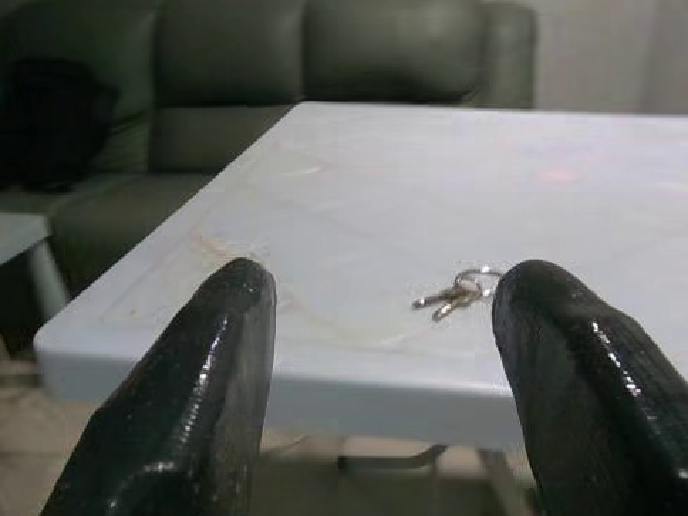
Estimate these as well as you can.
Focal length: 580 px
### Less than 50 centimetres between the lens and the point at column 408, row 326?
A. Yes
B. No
A. Yes

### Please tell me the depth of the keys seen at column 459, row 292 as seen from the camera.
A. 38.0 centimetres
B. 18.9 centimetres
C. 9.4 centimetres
A. 38.0 centimetres

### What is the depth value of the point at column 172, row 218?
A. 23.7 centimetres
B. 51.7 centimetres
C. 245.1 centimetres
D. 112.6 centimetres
B. 51.7 centimetres

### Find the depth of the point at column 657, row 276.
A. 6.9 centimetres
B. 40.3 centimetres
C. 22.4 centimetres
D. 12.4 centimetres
B. 40.3 centimetres

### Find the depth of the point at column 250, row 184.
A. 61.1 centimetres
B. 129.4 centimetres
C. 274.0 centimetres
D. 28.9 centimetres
A. 61.1 centimetres

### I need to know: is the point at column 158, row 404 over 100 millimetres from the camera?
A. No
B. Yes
A. No

